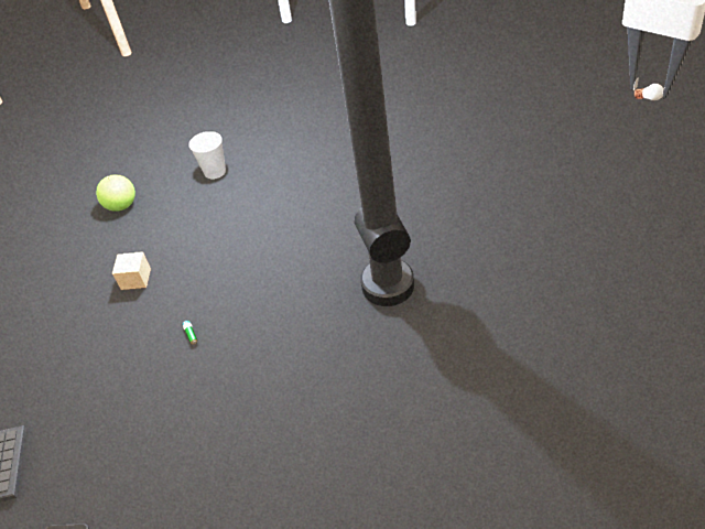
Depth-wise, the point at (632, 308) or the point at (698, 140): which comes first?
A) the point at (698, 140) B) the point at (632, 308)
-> B)
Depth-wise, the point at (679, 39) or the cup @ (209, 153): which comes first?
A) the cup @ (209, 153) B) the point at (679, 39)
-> B)
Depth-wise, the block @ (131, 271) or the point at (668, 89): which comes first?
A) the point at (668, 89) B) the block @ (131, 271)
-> A)
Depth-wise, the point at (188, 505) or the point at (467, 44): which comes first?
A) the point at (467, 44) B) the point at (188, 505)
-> B)
